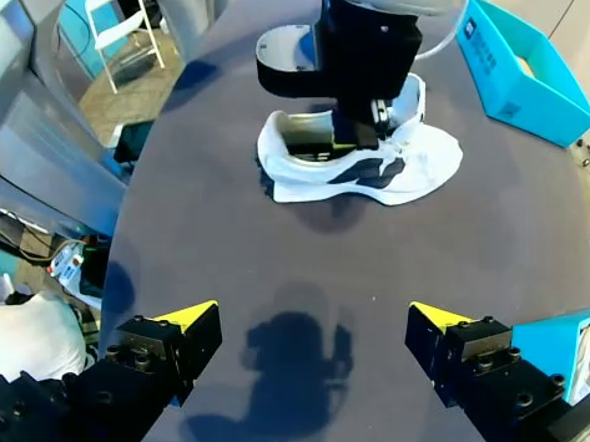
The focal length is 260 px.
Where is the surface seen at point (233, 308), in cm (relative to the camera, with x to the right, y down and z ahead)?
(-8.0, 11.2, 31.9)

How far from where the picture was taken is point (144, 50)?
5.245 feet

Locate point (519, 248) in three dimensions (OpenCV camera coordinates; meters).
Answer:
(0.375, 0.051, 0.321)

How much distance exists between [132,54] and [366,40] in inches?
99.34

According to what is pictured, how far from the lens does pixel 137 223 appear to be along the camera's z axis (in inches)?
14.05

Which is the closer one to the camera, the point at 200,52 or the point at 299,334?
the point at 299,334

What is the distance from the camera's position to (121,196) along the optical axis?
2.260ft

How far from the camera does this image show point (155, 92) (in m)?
1.448

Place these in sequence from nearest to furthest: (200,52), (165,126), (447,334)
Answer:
(447,334)
(165,126)
(200,52)

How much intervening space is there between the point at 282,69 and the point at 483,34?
22.11 inches

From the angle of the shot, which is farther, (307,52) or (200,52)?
(200,52)

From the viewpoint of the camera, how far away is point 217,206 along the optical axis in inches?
14.21

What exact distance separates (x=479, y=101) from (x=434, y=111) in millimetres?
145

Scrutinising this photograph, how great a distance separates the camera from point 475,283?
311mm

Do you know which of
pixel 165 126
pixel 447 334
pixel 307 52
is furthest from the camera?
pixel 165 126

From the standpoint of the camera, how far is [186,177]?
37.6 centimetres

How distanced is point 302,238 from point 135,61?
2242mm

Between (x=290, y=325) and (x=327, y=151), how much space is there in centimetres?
23.2

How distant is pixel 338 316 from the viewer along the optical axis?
12.25 inches

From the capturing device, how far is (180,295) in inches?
12.77

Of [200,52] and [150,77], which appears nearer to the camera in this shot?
[200,52]

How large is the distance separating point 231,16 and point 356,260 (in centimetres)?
66.6

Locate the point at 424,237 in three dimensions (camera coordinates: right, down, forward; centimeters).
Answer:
(18.1, 2.4, 33.6)
